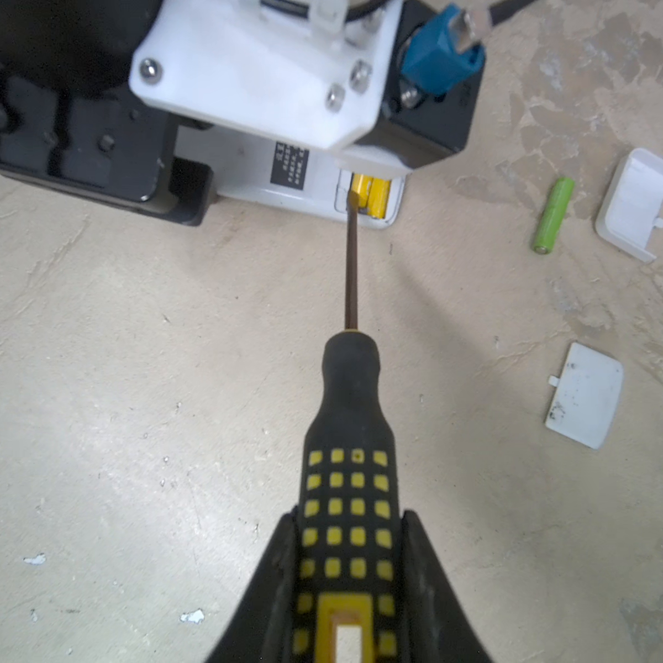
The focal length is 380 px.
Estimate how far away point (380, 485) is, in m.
0.080
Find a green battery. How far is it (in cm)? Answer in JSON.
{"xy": [553, 216], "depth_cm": 21.4}
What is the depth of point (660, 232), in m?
0.230
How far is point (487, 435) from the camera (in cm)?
20.8
